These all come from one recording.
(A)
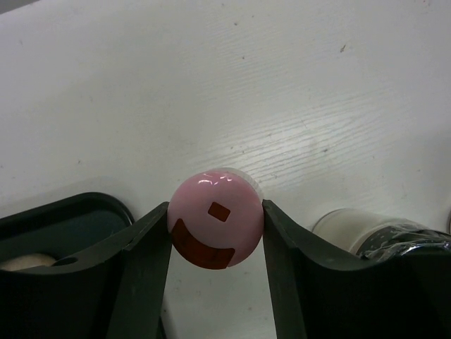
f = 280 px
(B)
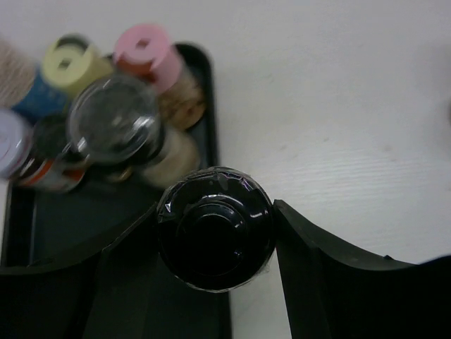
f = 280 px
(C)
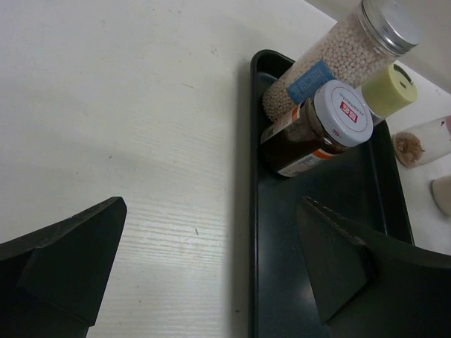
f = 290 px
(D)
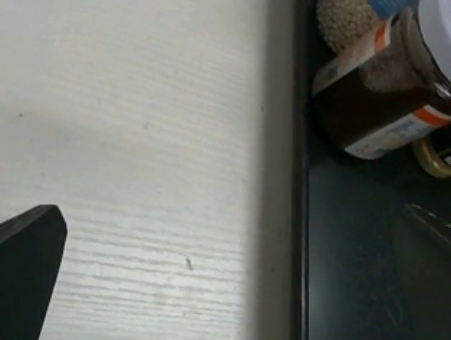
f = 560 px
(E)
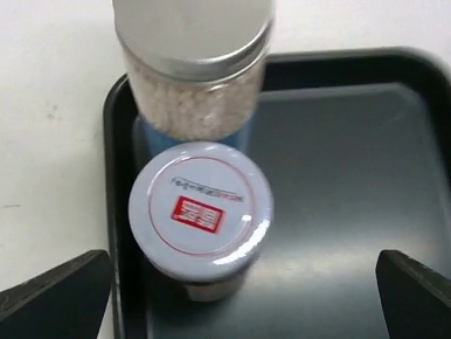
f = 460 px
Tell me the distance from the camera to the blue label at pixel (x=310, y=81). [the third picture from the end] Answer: The range from the camera to the blue label at pixel (x=310, y=81) is 28.3 cm.
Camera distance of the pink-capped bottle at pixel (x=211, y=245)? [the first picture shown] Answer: In camera coordinates, the pink-capped bottle at pixel (x=211, y=245) has a depth of 12.6 cm.
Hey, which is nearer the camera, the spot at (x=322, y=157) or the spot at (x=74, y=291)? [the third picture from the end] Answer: Between the spot at (x=322, y=157) and the spot at (x=74, y=291), the lens is nearest to the spot at (x=74, y=291).
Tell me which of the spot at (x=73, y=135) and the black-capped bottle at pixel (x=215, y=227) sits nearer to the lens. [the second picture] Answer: For the spot at (x=73, y=135) versus the black-capped bottle at pixel (x=215, y=227), closer to the camera is the black-capped bottle at pixel (x=215, y=227).
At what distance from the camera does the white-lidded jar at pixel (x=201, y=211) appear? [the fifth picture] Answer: The white-lidded jar at pixel (x=201, y=211) lies at roughly 19.6 cm from the camera.
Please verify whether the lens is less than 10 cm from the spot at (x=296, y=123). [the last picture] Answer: no
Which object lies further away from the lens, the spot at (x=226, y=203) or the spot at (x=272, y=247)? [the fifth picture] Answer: Comparing the spot at (x=272, y=247) and the spot at (x=226, y=203), the more distant object is the spot at (x=272, y=247).
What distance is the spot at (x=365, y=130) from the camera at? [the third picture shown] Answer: The distance between the lens and the spot at (x=365, y=130) is 25.5 cm.
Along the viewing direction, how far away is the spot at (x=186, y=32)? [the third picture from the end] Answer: The range from the camera to the spot at (x=186, y=32) is 32.6 cm.
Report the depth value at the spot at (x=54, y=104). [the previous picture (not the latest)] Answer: From where the picture was taken, the spot at (x=54, y=104) is about 24.0 cm away.
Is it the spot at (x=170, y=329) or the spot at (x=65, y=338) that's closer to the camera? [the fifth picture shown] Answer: Between the spot at (x=170, y=329) and the spot at (x=65, y=338), the one more in the foreground is the spot at (x=65, y=338).
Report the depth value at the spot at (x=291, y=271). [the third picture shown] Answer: The camera is separated from the spot at (x=291, y=271) by 28.1 cm.
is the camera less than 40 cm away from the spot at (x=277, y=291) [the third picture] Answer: yes
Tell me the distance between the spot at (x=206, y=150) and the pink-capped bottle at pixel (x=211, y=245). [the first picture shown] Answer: Between the spot at (x=206, y=150) and the pink-capped bottle at pixel (x=211, y=245), the distance is 12.8 cm.
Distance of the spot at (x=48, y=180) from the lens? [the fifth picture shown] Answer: By my estimate, the spot at (x=48, y=180) is 29.9 cm from the camera.
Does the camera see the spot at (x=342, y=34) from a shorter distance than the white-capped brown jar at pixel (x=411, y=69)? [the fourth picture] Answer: no
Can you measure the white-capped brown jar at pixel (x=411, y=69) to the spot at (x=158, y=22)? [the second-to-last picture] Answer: The distance of the white-capped brown jar at pixel (x=411, y=69) from the spot at (x=158, y=22) is about 12.5 cm.
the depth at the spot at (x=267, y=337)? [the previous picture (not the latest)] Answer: The camera depth at the spot at (x=267, y=337) is 25.5 cm.
